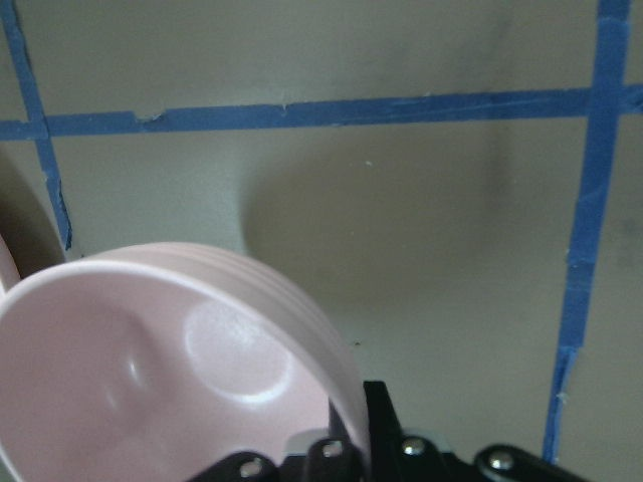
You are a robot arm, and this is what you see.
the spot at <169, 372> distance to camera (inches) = 7.4
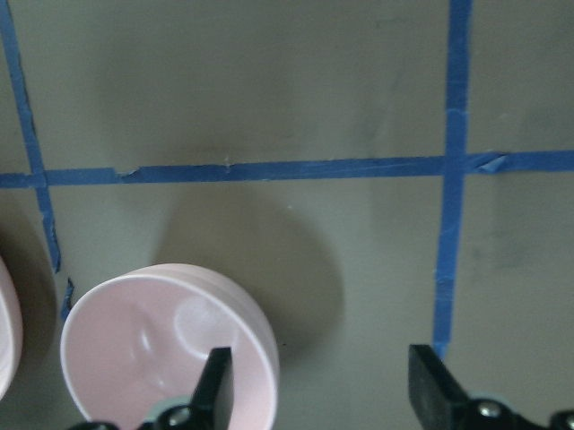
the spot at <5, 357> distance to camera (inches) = 11.0
